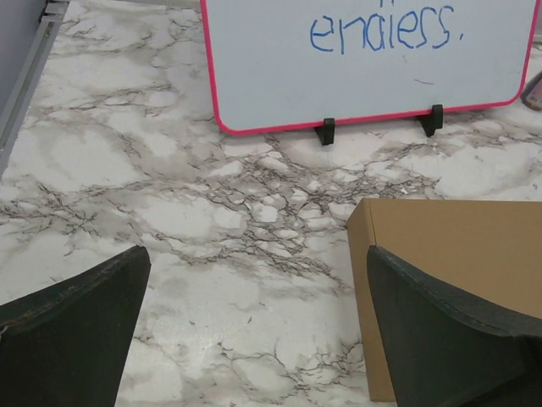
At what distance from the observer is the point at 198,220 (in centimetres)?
39.9

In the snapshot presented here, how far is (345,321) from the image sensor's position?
0.36 m

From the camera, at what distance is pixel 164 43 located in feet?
1.70

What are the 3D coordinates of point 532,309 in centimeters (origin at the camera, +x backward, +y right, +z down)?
(-32.6, 23.7, 9.7)

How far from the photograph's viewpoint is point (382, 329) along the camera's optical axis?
0.13 meters

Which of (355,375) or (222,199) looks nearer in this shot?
(355,375)

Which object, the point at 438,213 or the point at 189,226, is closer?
the point at 438,213

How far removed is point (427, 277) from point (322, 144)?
0.36 metres

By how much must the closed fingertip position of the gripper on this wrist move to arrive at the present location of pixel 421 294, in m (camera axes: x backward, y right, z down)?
(0.054, 0.045, 0.003)

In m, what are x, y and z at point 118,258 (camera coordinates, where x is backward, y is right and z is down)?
(-0.126, -0.052, 0.019)

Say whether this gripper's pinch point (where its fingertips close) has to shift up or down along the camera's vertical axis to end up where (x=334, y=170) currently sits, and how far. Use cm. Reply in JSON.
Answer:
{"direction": "up", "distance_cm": 6.1}

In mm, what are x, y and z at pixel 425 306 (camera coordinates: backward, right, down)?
(-93, 39, 26)

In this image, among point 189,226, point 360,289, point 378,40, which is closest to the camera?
point 360,289

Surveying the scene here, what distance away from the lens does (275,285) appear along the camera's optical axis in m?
0.38

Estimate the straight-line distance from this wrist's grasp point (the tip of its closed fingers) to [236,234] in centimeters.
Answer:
24.9

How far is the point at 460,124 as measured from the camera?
51.0 centimetres

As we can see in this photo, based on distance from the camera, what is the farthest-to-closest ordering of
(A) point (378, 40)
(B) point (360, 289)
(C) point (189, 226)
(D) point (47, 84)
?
(D) point (47, 84) > (A) point (378, 40) > (C) point (189, 226) > (B) point (360, 289)

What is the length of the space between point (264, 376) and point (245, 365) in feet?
0.07

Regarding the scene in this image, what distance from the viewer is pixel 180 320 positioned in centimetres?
34.9

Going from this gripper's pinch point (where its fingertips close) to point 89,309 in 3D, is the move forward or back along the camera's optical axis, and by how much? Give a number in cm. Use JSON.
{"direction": "back", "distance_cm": 5.0}

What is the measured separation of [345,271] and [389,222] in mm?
75

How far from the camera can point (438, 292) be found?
0.09m

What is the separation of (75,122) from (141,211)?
148 millimetres

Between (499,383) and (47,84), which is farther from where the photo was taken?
(47,84)

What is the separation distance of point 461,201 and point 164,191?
316 millimetres

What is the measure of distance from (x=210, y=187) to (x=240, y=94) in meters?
0.11

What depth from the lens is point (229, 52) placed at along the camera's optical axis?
1.305 feet
